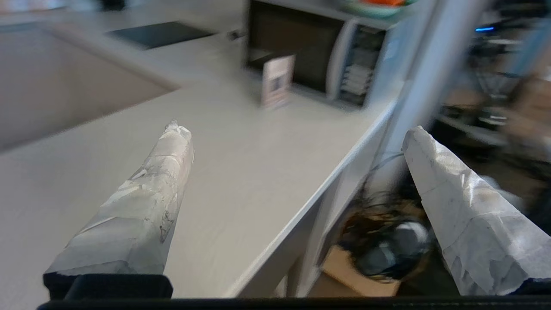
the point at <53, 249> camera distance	0.418 metres
